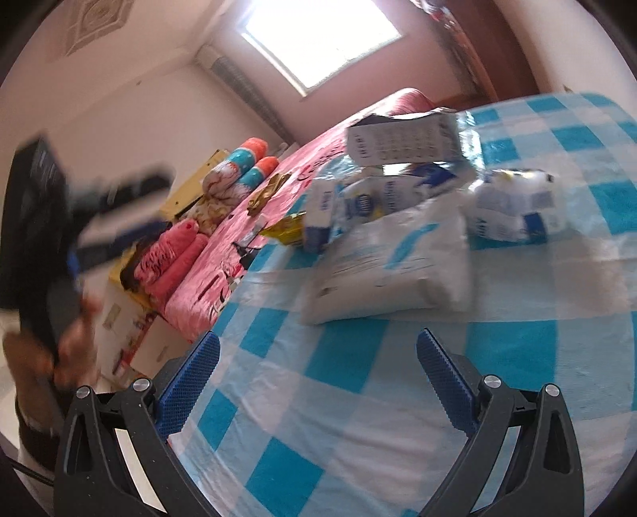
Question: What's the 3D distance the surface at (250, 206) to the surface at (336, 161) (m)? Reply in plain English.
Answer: It's about 0.86 meters.

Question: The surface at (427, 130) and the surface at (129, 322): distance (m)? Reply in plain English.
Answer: Roughly 2.45 meters.

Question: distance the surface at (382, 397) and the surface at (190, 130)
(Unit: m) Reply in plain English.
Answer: Roughly 3.09 meters.

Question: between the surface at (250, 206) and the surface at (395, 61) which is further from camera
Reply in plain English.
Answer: Farther: the surface at (395, 61)

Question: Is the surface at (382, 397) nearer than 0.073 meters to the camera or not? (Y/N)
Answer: N

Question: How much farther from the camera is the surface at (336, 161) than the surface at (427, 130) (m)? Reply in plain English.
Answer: by 0.25 meters

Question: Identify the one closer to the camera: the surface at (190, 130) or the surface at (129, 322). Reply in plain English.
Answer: Should be the surface at (129, 322).

